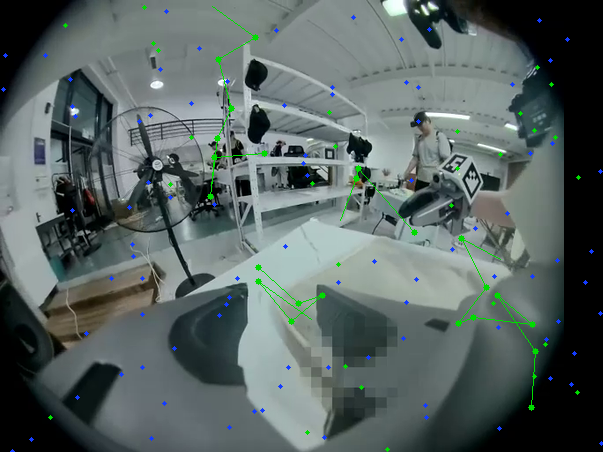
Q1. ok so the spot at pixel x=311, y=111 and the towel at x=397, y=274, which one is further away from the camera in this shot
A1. the spot at pixel x=311, y=111

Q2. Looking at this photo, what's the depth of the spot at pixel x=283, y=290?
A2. about 0.205 metres

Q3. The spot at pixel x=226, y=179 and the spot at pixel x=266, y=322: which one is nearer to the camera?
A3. the spot at pixel x=266, y=322

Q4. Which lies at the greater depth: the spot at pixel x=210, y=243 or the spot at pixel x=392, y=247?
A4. the spot at pixel x=210, y=243

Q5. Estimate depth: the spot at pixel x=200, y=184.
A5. about 0.911 metres

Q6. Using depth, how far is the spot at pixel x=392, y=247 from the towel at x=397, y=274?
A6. about 0.108 metres

